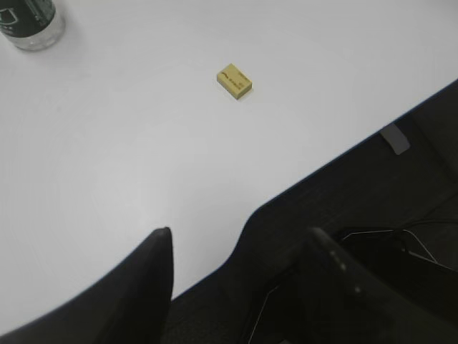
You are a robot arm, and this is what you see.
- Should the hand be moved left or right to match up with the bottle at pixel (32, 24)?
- Left
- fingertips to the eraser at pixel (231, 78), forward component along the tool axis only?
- 25.8 centimetres
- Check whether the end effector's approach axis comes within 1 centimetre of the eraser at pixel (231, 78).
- No
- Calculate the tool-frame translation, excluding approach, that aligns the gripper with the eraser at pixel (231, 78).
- Left 0.2 centimetres / up 2.5 centimetres
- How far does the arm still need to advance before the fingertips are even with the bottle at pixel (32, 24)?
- 25.7 centimetres
